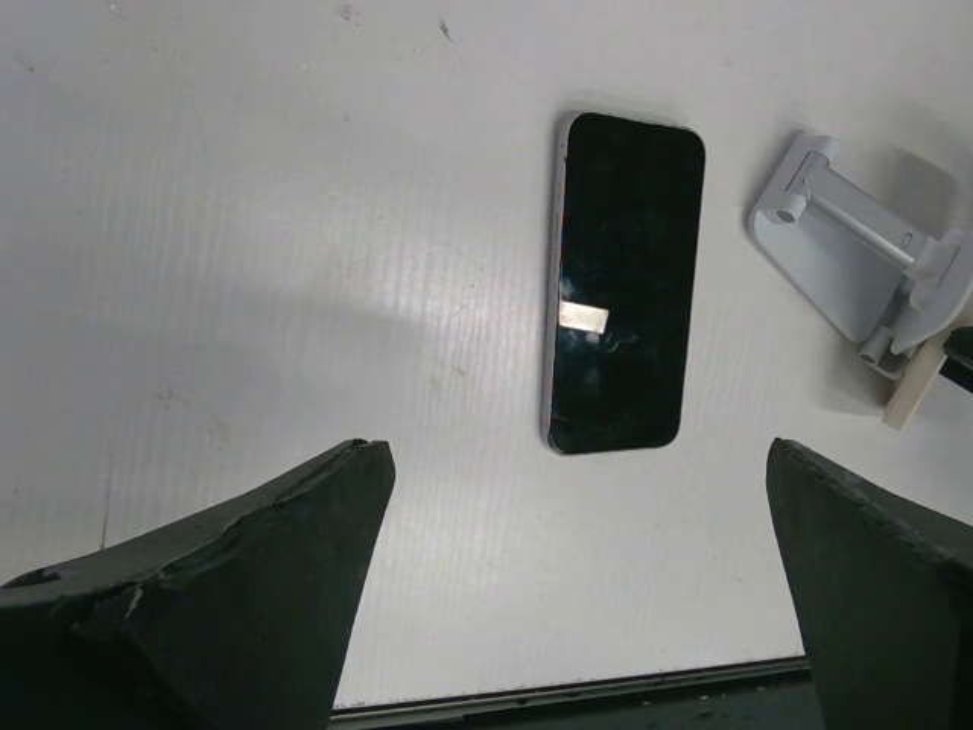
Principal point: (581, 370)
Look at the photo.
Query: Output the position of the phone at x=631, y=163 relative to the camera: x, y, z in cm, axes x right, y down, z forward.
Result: (2.2, -8.8, 28.0)
